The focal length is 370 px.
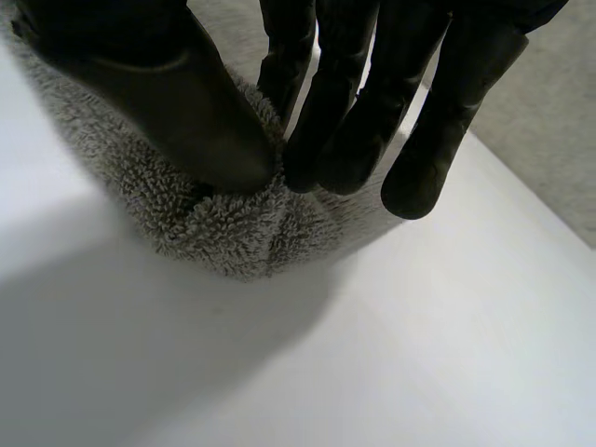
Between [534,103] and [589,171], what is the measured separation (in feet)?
0.430

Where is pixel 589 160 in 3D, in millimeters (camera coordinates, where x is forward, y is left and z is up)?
(543, -441, 89)

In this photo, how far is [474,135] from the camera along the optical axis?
2.012ft

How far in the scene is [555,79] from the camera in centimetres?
53.7

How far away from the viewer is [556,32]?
52.1cm

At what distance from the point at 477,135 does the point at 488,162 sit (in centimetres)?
7.1

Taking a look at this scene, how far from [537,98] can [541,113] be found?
2.3cm

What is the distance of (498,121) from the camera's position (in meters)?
0.593

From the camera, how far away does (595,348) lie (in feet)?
1.266

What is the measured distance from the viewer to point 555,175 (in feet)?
1.875

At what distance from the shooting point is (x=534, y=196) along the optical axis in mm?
576

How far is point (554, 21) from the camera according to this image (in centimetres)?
51.9

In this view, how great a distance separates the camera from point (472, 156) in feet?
1.791

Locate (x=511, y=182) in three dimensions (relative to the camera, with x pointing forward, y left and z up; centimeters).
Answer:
(56.1, -33.4, 5.8)

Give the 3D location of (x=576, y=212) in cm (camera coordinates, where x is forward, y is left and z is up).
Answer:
(56.9, -44.2, 1.2)
